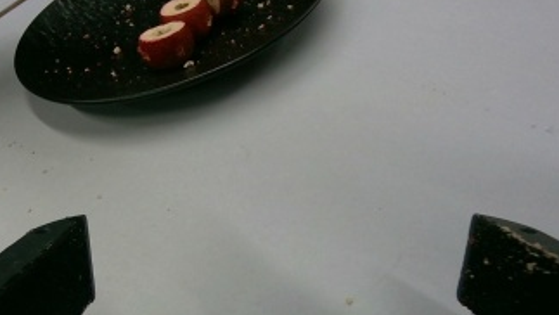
Suppose the red fruit @ [165, 49] moved straight down the image without any sideways drift. Would it end up in the left half of the frame? Return JSON.
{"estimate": "yes"}
The red fruit @ [165, 49] lands on which side, left or right, if the image is flipped top-to-bottom? Return JSON.
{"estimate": "left"}
If the camera had to face the plate @ [78, 66] squarely, which way would it rotate, right or left? Return JSON.
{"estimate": "left"}
